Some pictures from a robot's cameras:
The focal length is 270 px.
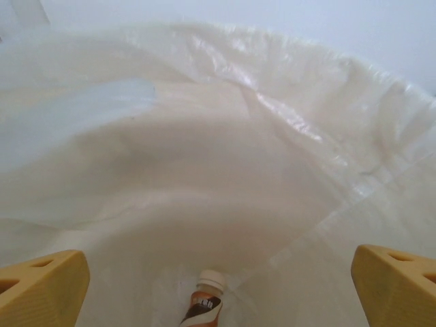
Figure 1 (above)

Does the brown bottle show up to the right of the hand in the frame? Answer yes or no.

No

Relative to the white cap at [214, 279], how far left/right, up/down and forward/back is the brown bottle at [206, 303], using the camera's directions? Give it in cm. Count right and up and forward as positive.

(-0.8, -2.2, -1.3)

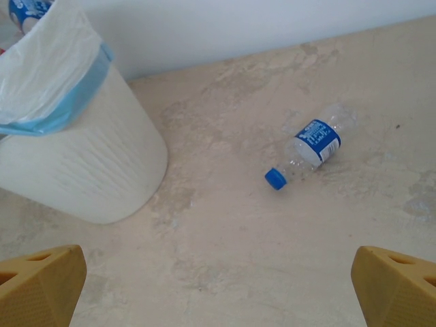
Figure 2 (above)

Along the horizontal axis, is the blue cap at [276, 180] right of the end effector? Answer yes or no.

Yes

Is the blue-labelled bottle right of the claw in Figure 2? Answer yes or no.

Yes

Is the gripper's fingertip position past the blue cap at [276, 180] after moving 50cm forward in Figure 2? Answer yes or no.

Yes

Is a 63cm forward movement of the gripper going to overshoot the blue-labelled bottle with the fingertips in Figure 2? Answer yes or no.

Yes

